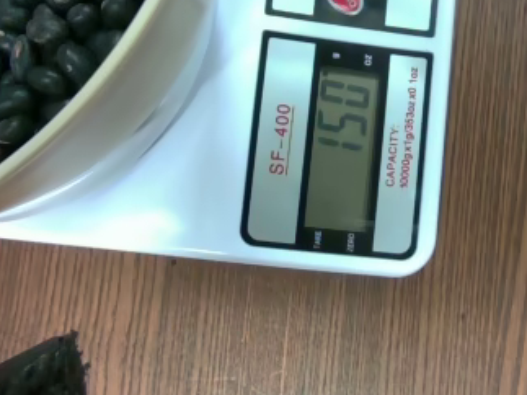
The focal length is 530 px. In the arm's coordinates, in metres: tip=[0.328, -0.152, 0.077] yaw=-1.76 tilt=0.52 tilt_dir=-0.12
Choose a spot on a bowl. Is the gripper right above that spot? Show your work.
Bowl: pixel (142, 80)
Going straight down, the gripper lands at: (351, 297)
Gap right in the picture ≈ -0.038 m
Gap up in the picture ≈ 0.053 m
Picture right, in the arm's axes = (cos(yaw), sin(yaw)) = (cos(-1.76), sin(-1.76)) = (-0.188, -0.982)
Picture up, in the arm's axes = (-sin(yaw), cos(yaw)) = (0.982, -0.188)
Move = gap right × picture right + gap up × picture up = -0.038 × (-0.188, -0.982) + 0.053 × (0.982, -0.188) = (0.059, 0.027) m
Goal = tip + move = (0.328, -0.152) + (0.059, 0.027) = (0.387, -0.125) m
Length of the move = √(0.059² + 0.027²) = 0.065 m
Lined up (within 0.02 m)? 0.065 ≥ 0.02, so no
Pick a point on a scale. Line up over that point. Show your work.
Scale: pixel (287, 173)
Going straight down, the gripper lands at: (351, 297)
Gap right in the picture ≈ -0.019 m
Gap up in the picture ≈ 0.041 m
Picture right, in the arm's axes = (cos(yaw), sin(yaw)) = (cos(-1.76), sin(-1.76)) = (-0.188, -0.982)
Picture up, in the arm's axes = (-sin(yaw), cos(yaw)) = (0.982, -0.188)
Move = gap right × picture right + gap up × picture up = -0.019 × (-0.188, -0.982) + 0.041 × (0.982, -0.188) = (0.044, 0.011) m
Goal = tip + move = (0.328, -0.152) + (0.044, 0.011) = (0.372, -0.141) m
Length of the move = √(0.044² + 0.011²) = 0.045 m
Lined up before moving (within 0.02 m)? 0.045 ≥ 0.02, so no
